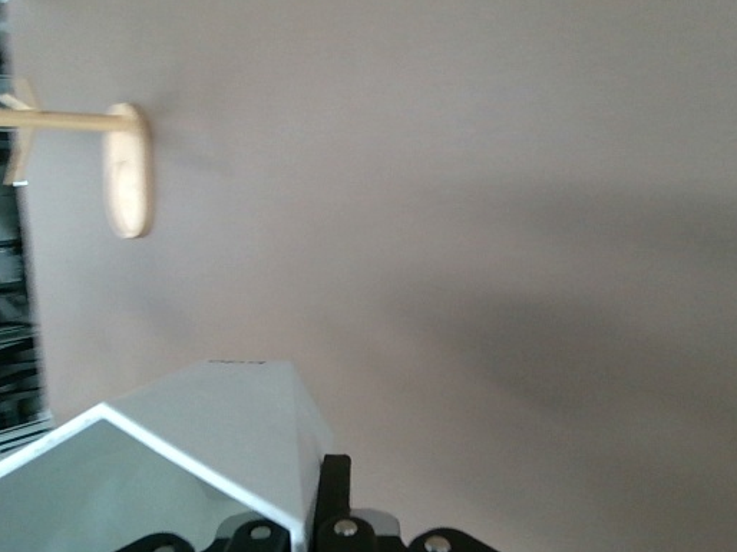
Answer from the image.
Is the rack seen at (128, 174) less than 20 in away from where the picture was taken? No
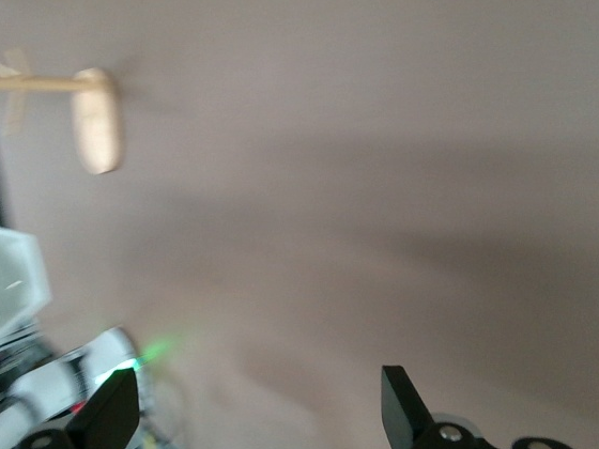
Is the rack seen at (94, 122) less than 27 in away from where the picture was taken? No
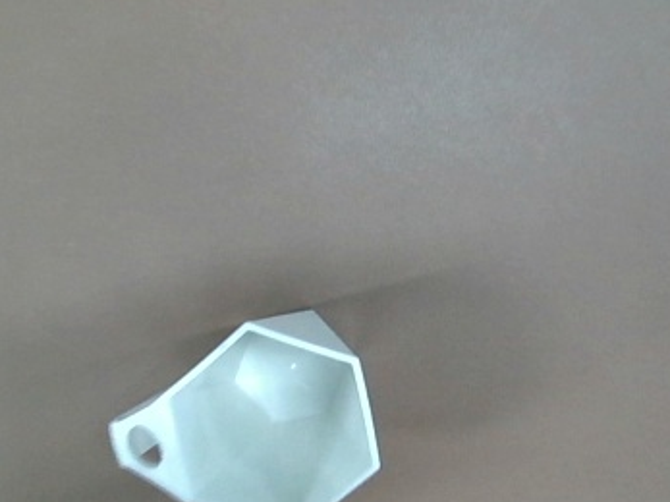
Is the surface at (342, 377) less than 8.5 in away from where the picture was taken? No
